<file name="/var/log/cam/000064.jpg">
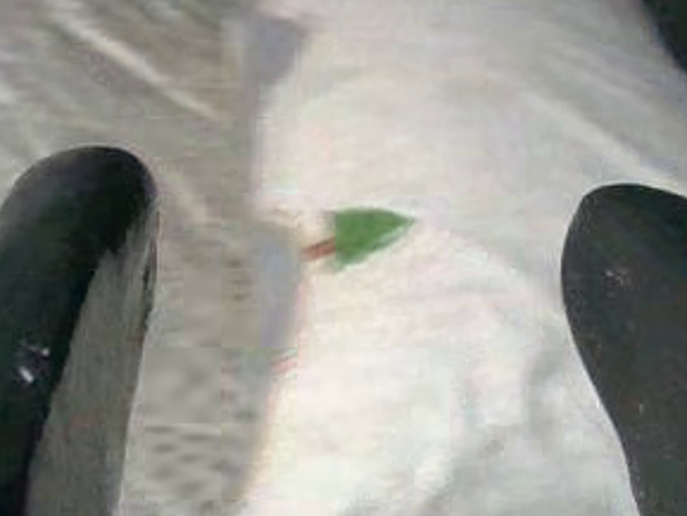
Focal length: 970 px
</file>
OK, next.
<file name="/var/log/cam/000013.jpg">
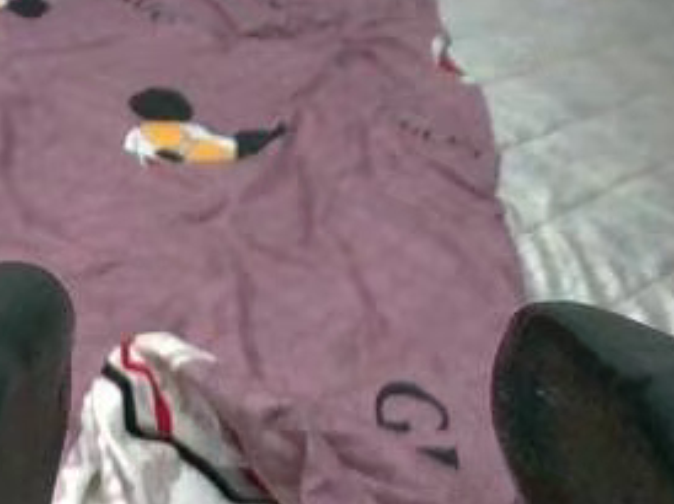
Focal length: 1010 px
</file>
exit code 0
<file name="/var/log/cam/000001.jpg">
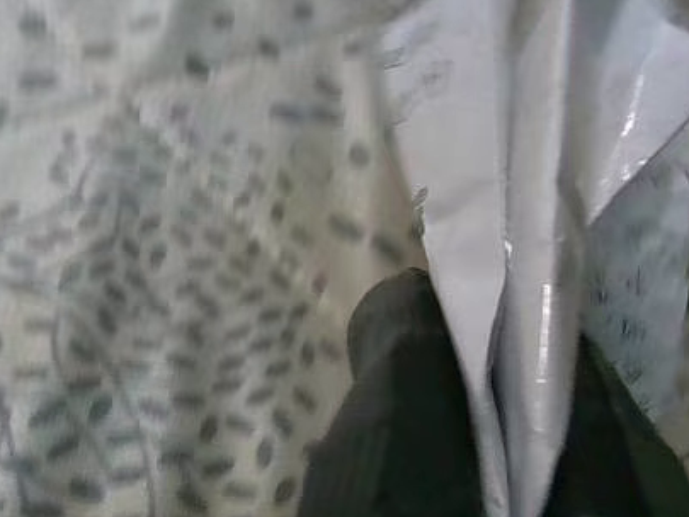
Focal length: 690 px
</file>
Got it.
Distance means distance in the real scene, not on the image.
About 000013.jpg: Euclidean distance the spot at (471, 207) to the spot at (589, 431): 722 mm
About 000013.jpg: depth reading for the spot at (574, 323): 94 mm
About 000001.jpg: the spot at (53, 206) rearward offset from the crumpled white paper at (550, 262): 67 mm
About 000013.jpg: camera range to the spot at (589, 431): 86 mm
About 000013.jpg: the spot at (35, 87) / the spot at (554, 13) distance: 688 mm
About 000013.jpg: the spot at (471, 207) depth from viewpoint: 802 mm
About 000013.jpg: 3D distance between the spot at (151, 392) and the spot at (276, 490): 72 mm
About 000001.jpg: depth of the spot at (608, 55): 81 mm
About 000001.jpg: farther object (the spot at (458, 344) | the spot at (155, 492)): The spot at (155, 492)
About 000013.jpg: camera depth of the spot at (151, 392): 450 mm
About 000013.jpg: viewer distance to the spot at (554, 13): 1254 mm
